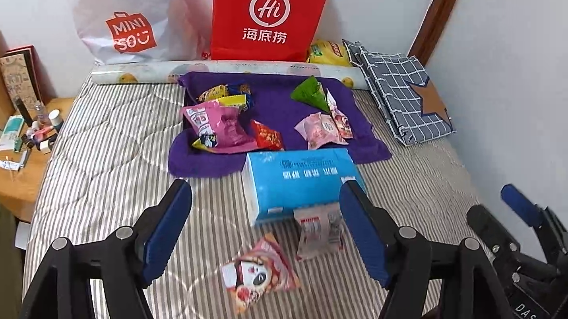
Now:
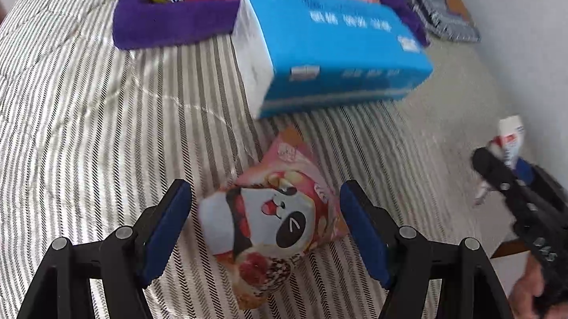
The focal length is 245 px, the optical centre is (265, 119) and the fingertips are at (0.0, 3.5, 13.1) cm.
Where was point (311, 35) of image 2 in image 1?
[281, 187]
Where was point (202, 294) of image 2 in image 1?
[218, 309]
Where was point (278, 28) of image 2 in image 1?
[263, 185]
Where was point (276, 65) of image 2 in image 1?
[260, 208]
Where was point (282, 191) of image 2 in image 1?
[257, 264]
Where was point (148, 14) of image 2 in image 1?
[192, 161]
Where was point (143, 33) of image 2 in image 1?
[189, 170]
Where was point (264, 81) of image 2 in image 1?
[256, 211]
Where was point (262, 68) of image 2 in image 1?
[255, 205]
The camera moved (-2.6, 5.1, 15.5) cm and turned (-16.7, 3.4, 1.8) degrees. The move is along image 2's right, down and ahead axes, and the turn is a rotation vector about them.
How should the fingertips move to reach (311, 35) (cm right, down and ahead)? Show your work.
In image 1: (281, 187)
Lens distortion: too large to triangulate
Estimated depth ≈ 14.7 cm
Right of the camera ≈ 2.9 cm
Down from the camera ≈ -5.3 cm
Offset = (right, down, depth) - fingertips = (2.9, -5.3, 14.7) - (0.0, 3.5, 13.1) = (2.9, -8.8, 1.6) cm
Between the fingers? no
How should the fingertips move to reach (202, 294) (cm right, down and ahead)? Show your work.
In image 1: (218, 309)
Lens distortion: too large to triangulate
Estimated depth ≈ 11.2 cm
Right of the camera ≈ -3.7 cm
Down from the camera ≈ 10.2 cm
Offset = (right, down, depth) - fingertips = (-3.7, 10.2, 11.2) - (0.0, 3.5, 13.1) = (-3.7, 6.7, -1.9) cm
Between the fingers? no
